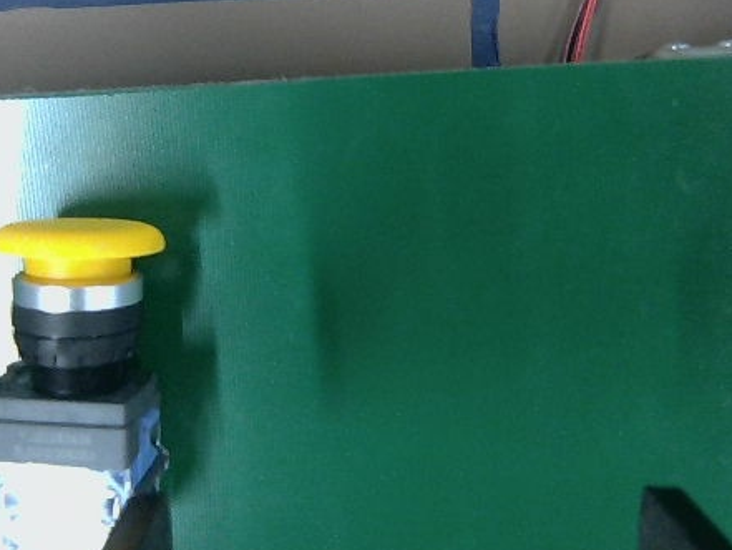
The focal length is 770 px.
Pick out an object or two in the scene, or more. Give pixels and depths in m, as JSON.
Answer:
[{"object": "yellow button", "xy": [72, 329], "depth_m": 0.178}]

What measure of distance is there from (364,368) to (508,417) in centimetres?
4.0

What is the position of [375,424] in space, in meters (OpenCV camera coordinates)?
(0.003, 0.039, 0.205)

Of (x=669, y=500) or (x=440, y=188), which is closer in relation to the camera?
(x=669, y=500)

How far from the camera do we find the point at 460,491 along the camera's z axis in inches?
8.13

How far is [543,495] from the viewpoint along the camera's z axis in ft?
0.68

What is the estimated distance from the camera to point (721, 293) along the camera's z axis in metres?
0.20

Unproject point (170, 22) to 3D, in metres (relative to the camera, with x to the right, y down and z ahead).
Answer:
(-0.068, -0.088, 0.262)

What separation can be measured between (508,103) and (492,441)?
8.7 cm

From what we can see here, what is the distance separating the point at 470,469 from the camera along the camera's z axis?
206 millimetres

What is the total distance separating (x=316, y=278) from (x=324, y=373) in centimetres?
2.5

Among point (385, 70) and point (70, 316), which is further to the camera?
point (385, 70)

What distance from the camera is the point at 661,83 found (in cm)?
19.6

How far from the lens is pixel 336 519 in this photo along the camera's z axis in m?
0.21

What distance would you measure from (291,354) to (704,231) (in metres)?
0.11

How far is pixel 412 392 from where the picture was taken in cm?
20.4

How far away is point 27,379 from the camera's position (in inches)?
7.30

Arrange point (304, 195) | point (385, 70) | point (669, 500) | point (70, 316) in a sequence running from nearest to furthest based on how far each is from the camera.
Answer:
point (669, 500) < point (70, 316) < point (304, 195) < point (385, 70)
